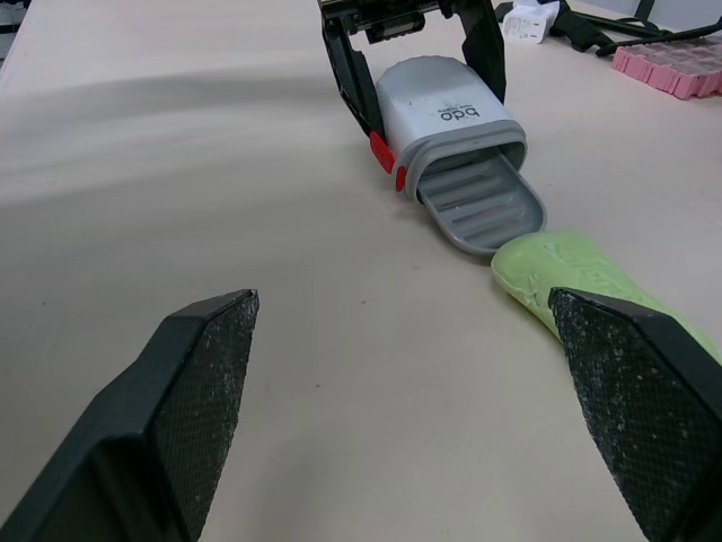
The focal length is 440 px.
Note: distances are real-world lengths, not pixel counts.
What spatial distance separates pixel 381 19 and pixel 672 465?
22.5 cm

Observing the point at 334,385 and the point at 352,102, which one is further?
the point at 352,102

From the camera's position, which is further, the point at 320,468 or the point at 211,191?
the point at 211,191

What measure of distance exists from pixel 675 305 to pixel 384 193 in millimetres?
153

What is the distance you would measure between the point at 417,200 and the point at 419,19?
0.311 ft

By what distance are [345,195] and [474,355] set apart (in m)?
0.12

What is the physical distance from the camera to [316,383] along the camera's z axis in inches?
5.92

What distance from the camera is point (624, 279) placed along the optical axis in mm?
168

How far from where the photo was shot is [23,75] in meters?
0.36

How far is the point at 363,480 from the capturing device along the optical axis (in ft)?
0.41

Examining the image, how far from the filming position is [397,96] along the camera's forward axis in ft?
0.74

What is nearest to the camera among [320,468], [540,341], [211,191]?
[320,468]

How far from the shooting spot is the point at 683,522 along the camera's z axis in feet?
0.20

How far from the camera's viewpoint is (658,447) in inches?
2.62

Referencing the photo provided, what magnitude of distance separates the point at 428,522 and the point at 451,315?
84mm

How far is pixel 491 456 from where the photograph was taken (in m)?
0.13

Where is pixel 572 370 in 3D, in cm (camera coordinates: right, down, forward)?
(4.6, 2.2, 9.5)

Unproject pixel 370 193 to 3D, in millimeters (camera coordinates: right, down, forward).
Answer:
(4, -45, 250)

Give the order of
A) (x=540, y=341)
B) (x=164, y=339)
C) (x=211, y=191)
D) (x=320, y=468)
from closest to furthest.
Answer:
(x=164, y=339) < (x=320, y=468) < (x=540, y=341) < (x=211, y=191)

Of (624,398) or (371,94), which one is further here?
(371,94)

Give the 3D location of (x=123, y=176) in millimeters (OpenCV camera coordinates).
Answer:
(-146, -58, 259)

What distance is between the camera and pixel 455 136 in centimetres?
20.7
